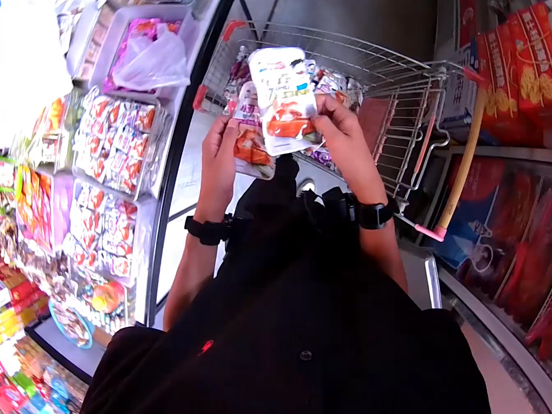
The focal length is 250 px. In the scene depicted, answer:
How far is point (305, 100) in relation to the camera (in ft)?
1.034

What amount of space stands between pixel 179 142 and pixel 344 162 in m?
0.598

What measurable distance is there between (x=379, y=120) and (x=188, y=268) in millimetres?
711

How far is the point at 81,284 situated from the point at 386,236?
111.5cm

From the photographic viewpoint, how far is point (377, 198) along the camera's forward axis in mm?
310

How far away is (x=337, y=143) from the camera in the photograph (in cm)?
29.8

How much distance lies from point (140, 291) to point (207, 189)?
74.9 centimetres

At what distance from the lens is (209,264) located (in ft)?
1.231

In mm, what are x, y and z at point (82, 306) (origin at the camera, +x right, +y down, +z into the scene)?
(-760, 399, 727)

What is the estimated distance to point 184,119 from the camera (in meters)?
0.711

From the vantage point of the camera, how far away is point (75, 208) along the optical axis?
662mm

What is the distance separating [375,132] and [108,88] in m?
0.839

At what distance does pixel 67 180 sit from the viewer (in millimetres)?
656

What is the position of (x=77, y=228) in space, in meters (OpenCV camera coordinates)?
(-0.683, 0.075, 0.673)

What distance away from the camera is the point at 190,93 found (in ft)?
2.243

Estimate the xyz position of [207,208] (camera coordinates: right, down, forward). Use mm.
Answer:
(-96, 3, 351)

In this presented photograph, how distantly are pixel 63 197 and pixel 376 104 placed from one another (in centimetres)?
114.7

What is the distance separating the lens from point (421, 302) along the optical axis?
0.917m
